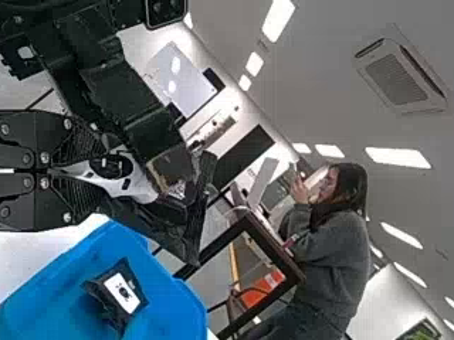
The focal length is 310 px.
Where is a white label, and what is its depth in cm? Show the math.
Location: (117, 285)
Endpoints: (111, 278), (135, 308)
Span in pixels = sqrt((135 - 111)**2 + (308 - 278)**2) = 38 px
True span ~ 6.1 cm
Distance = focal length * true span / span in pixels = 310 * 6.1 / 38 = 49.8 cm
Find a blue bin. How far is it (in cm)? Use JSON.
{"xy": [46, 312], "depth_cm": 37.4}
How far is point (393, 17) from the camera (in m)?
2.375
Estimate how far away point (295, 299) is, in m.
1.371
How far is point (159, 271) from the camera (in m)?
0.537
